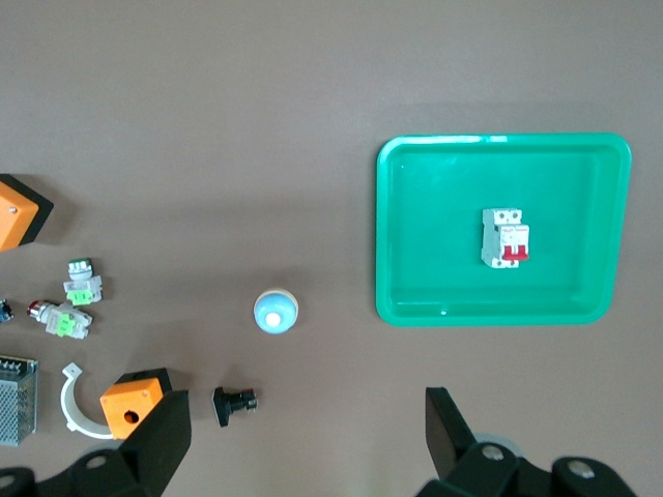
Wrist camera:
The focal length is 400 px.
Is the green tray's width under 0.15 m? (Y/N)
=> N
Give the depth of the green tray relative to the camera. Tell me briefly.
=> Roughly 0.552 m from the viewpoint.
